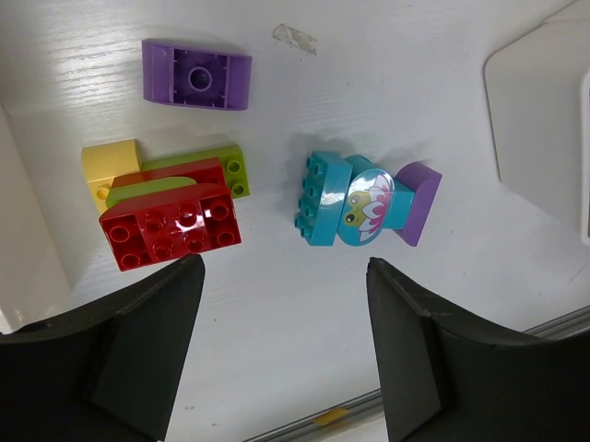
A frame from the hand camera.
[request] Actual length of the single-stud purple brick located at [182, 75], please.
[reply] I'd guess 6.0 centimeters.
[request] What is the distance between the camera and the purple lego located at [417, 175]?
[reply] Close to 28.4 centimeters.
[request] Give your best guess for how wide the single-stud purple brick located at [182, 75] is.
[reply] That'd be about 3.1 centimeters.
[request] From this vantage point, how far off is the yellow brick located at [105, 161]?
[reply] Roughly 21.6 centimeters from the viewpoint.
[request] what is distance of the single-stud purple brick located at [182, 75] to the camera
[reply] It's about 20.2 centimeters away.
